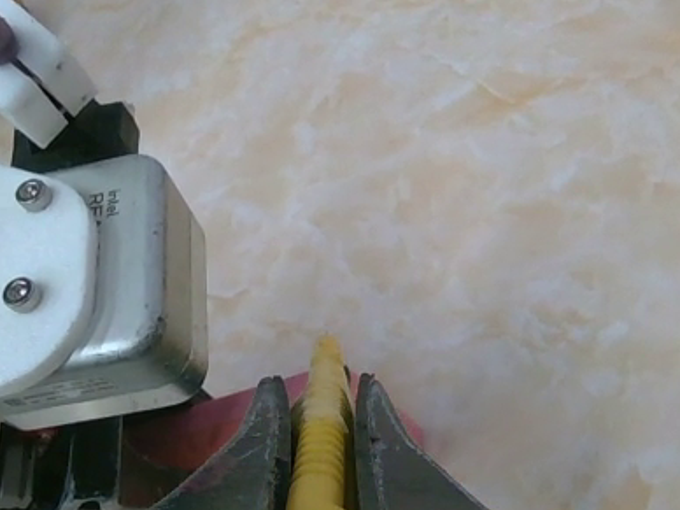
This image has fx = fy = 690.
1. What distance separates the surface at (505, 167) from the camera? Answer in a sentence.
The surface at (505, 167) is at a depth of 0.335 metres.
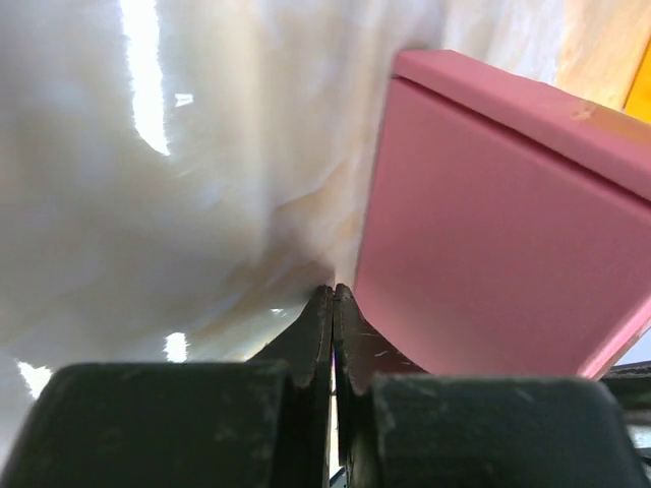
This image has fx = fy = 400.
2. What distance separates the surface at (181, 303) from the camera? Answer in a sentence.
The surface at (181, 303) is at a depth of 0.100 metres.
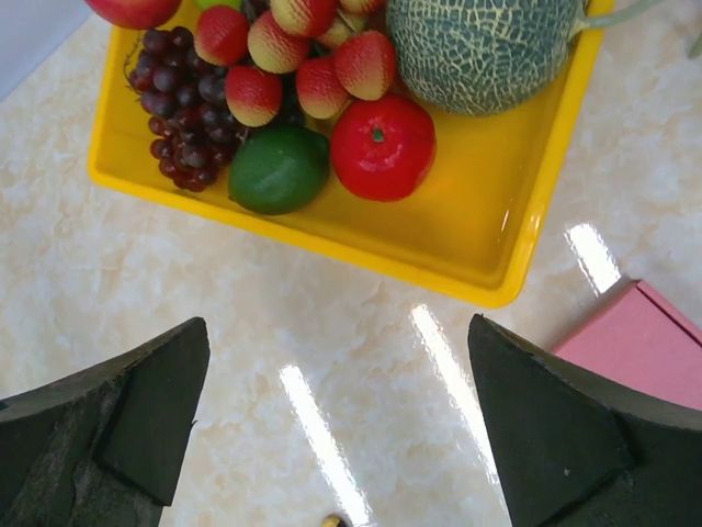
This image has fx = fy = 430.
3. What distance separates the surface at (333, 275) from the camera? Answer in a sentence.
The surface at (333, 275) is at a depth of 0.369 metres.
